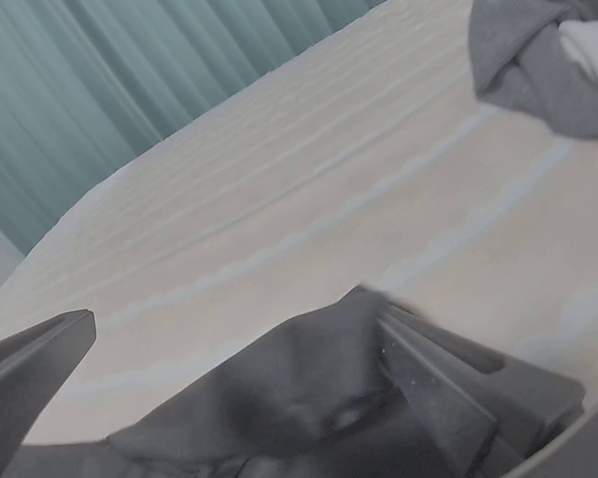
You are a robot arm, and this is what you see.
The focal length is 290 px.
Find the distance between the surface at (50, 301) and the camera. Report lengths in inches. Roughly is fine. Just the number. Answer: 14
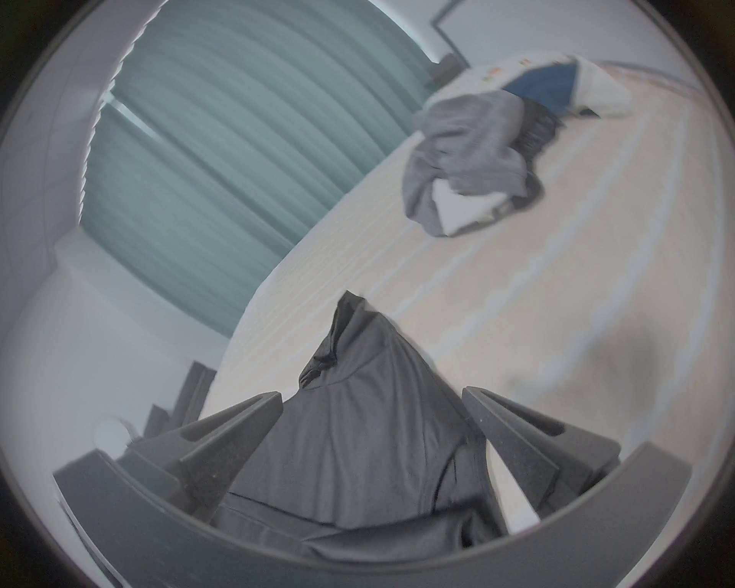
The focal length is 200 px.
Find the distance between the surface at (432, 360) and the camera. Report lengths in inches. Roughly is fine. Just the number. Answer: 7
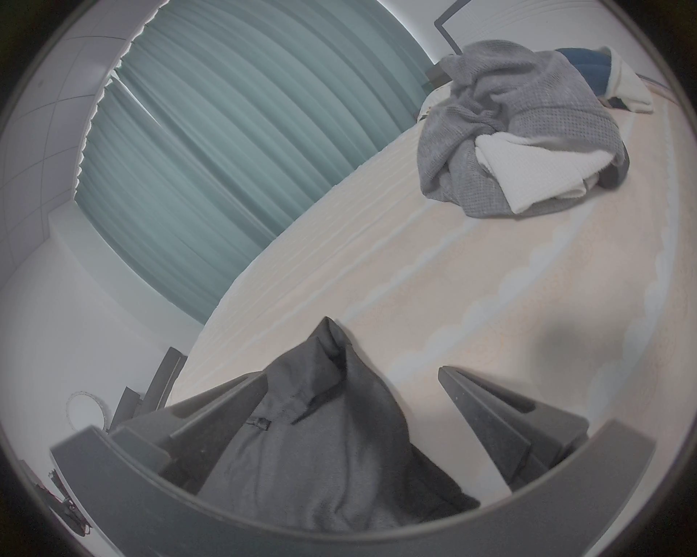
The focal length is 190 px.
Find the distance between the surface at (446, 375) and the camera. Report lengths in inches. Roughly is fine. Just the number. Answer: 3
